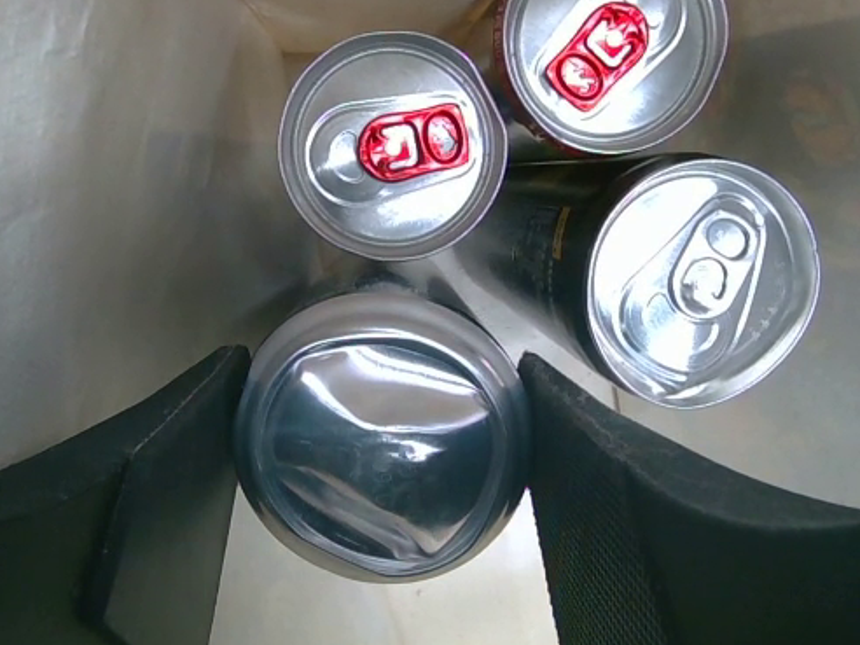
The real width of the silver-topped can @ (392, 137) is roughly 0.051 metres.
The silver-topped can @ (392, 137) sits 0.153 metres from the camera.
